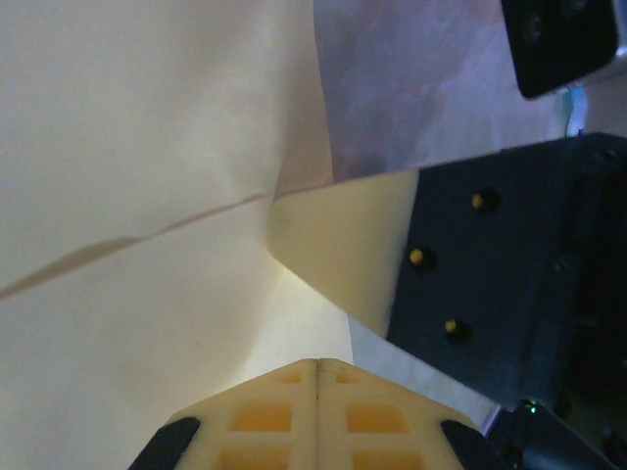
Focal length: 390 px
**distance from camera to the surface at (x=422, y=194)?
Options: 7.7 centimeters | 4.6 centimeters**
7.7 centimeters

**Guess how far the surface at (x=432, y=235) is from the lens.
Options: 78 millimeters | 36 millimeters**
78 millimeters

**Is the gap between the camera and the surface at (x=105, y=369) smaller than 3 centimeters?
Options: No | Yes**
No

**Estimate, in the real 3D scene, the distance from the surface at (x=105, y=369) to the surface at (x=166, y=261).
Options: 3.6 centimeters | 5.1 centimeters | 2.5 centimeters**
2.5 centimeters

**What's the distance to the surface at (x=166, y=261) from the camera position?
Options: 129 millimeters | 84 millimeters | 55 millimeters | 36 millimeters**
84 millimeters

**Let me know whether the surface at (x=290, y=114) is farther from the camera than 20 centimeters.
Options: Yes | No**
No

